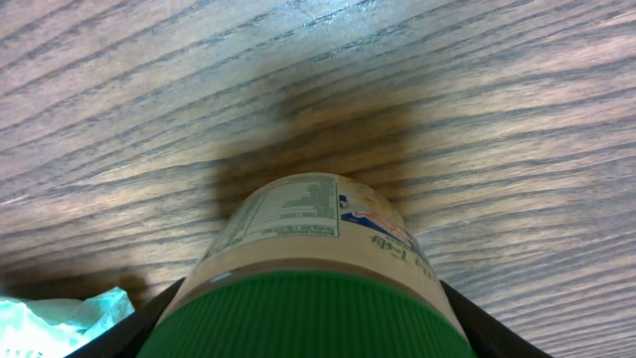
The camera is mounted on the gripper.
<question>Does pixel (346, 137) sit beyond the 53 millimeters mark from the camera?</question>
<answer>Yes.</answer>
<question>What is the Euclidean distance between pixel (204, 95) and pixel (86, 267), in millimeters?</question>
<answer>84</answer>
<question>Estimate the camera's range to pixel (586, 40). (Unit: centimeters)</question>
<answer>9.6</answer>
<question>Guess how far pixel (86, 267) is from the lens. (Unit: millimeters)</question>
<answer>125</answer>
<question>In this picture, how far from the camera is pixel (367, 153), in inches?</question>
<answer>4.3</answer>
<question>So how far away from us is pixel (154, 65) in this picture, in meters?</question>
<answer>0.103</answer>
